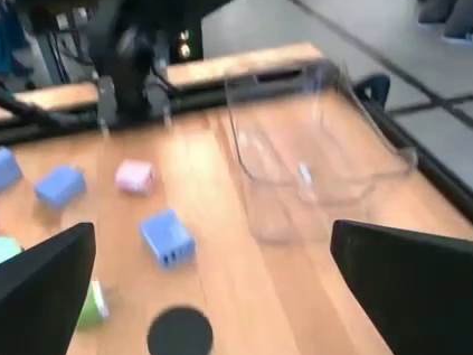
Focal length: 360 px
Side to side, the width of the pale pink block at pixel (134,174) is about 5.2 centimeters.
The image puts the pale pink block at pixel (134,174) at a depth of 50.1 centimeters.
